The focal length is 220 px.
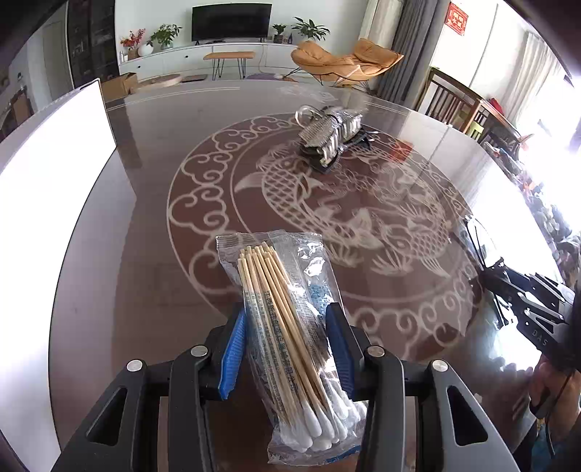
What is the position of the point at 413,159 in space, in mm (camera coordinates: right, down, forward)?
(196, -140, 279)

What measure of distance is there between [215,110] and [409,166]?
0.968ft

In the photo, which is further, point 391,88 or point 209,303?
point 391,88

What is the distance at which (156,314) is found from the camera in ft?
0.41

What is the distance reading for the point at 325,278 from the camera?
0.14 meters

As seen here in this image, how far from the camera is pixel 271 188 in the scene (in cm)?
19.6

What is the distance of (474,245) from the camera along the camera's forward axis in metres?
0.20

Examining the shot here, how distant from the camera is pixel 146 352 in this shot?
0.11m

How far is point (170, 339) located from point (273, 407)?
0.07 meters

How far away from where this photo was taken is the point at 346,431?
0.08m

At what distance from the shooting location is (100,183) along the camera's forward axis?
17.8 centimetres

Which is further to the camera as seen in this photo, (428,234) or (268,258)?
(428,234)

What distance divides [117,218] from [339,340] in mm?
200

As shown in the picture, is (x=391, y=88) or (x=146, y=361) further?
(x=391, y=88)

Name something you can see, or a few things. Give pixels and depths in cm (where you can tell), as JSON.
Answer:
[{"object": "white box", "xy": [50, 189]}, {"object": "silvery clutch", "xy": [328, 127], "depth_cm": 19.8}, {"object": "swab bag", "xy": [290, 326], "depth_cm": 11.3}, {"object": "table", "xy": [156, 225], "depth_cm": 16.0}]

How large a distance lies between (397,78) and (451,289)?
259.7cm

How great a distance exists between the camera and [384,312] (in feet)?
0.48

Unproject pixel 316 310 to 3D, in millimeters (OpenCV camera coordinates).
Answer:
(18, 34, 123)
